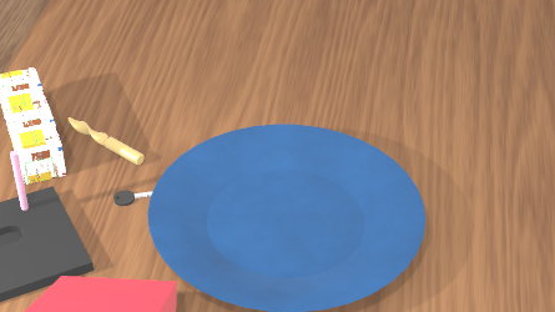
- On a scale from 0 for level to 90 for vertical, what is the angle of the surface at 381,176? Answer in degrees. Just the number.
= 17
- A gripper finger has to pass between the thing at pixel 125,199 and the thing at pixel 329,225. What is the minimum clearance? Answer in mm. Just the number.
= 18
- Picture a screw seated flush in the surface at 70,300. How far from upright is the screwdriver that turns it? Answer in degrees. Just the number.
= 33
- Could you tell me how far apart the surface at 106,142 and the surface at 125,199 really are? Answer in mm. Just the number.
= 85
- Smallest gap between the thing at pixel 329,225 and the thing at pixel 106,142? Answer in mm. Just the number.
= 42
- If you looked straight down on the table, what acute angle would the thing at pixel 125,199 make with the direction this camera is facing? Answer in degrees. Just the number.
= 67
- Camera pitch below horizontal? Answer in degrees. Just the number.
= 39
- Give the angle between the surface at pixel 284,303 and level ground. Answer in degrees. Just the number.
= 17
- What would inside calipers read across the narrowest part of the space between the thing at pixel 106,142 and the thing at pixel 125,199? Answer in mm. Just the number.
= 39
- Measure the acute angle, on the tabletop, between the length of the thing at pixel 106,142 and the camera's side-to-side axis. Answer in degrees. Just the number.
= 38
